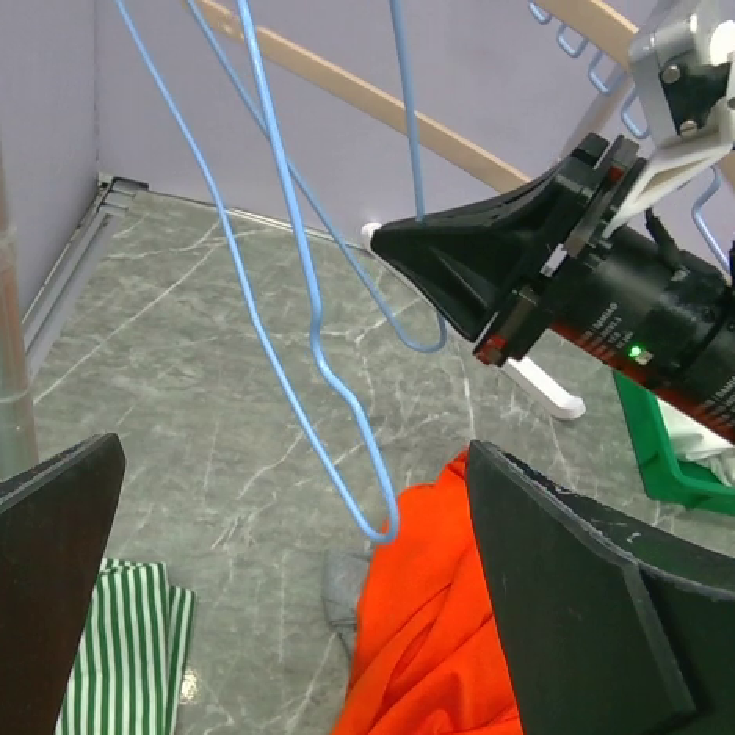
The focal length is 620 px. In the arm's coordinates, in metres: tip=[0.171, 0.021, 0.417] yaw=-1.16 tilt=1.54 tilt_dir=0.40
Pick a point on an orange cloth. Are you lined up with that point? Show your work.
Orange cloth: pixel (430, 690)
Spot straight below the gripper: (164, 714)
Gap right in the image ~ 0.196 m
Gap up in the image ~ 0.024 m
Image right, in the arm's axes = (cos(yaw), sin(yaw)) = (cos(-1.16), sin(-1.16)) = (0.399, -0.917)
Image up, in the arm's axes = (-sin(yaw), cos(yaw)) = (0.917, 0.399)
Move = gap right * image right + gap up * image up = 0.196 * (0.399, -0.917) + 0.024 * (0.917, 0.399) = (0.100, -0.170) m
Goal = tip + move = (0.171, 0.021) + (0.100, -0.170) = (0.271, -0.149) m
Distance to move = sqrt(0.100**2 + (-0.170)**2) = 0.197 m
Lined up (within 0.02 m)? 0.197 >= 0.02, so no
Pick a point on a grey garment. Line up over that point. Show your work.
Grey garment: pixel (345, 568)
Spot straight below the gripper: (164, 714)
Gap right in the image ~ 0.141 m
Gap up in the image ~ 0.127 m
Image right, in the arm's axes = (cos(yaw), sin(yaw)) = (cos(-1.16), sin(-1.16)) = (0.399, -0.917)
Image up, in the arm's axes = (-sin(yaw), cos(yaw)) = (0.917, 0.399)
Move = gap right * image right + gap up * image up = 0.141 * (0.399, -0.917) + 0.127 * (0.917, 0.399) = (0.173, -0.079) m
Goal = tip + move = (0.171, 0.021) + (0.173, -0.079) = (0.344, -0.058) m
Distance to move = sqrt(0.173**2 + (-0.079)**2) = 0.190 m
Lined up before the move (within 0.02 m)? 0.190 >= 0.02, so no
